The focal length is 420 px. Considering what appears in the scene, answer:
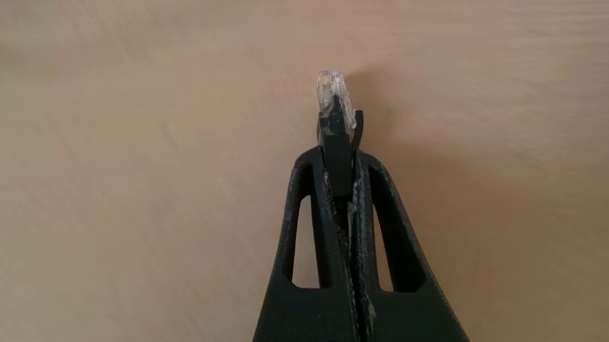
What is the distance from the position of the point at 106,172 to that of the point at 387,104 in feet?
0.32

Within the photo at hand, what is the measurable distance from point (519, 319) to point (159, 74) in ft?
0.44

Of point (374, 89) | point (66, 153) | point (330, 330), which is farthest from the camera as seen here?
point (374, 89)

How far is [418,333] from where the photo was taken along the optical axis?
0.07 m

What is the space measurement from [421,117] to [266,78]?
2.29 inches

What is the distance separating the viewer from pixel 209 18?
0.479 feet

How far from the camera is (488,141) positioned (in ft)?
0.51

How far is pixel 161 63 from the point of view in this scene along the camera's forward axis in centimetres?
13.8

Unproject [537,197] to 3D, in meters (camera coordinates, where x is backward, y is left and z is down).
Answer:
(-0.152, -0.085, 0.010)

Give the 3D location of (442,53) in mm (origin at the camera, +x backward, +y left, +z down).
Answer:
(-160, -52, -44)

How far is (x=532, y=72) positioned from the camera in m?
0.16

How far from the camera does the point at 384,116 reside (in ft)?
0.50

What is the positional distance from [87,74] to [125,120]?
21 millimetres

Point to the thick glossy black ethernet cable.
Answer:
(335, 114)

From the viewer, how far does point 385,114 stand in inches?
6.00

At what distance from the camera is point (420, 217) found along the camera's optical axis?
0.14 m

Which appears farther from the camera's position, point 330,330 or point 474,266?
point 474,266

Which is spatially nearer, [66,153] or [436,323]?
[436,323]
